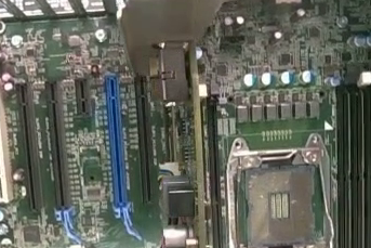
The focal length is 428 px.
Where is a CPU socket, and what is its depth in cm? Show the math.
Location: (280, 199)
Edges: (228, 208), (329, 202)
Size in the image = sqrt((329 - 228)^2 + (208 - 202)^2) = 101 px
Physical size: about 7.4 cm
Depth = focal length * physical size / size in the image = 428 * 7.4 / 101 = 31.4 cm
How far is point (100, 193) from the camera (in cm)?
30.7
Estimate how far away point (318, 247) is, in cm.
31.5
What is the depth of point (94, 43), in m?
0.296
